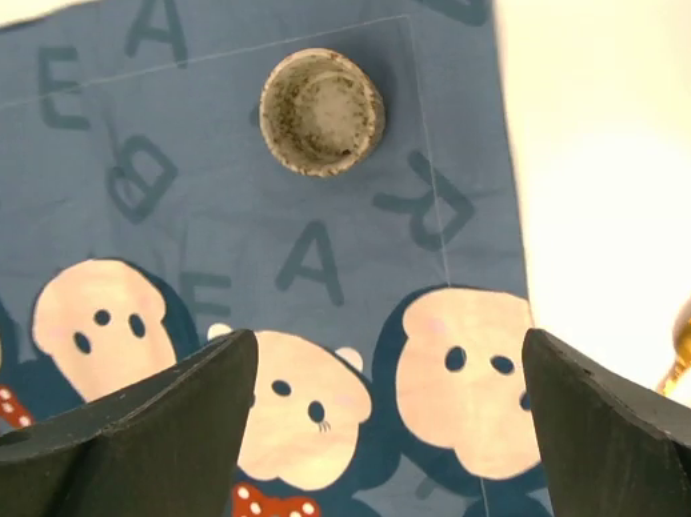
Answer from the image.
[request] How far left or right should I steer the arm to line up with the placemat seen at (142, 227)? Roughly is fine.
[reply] 192 mm left, approximately.
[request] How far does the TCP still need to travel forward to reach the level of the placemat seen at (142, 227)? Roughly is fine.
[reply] Close to 196 mm.
